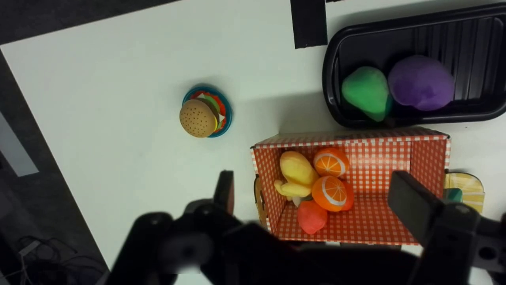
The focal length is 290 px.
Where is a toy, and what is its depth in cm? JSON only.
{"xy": [420, 78], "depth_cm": 37.7}
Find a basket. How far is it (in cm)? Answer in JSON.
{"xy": [410, 149], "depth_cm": 47.2}
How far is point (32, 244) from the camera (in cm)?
218.7
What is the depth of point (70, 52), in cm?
57.2
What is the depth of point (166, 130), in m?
0.593
